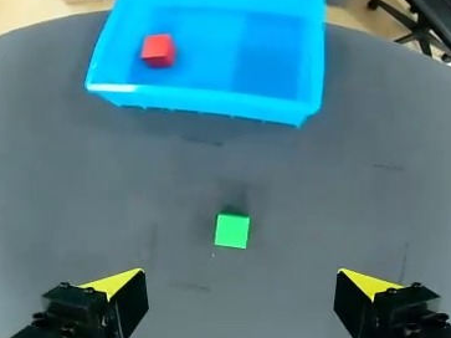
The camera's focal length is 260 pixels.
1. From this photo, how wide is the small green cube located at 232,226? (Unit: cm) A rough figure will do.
I'd estimate 3 cm.
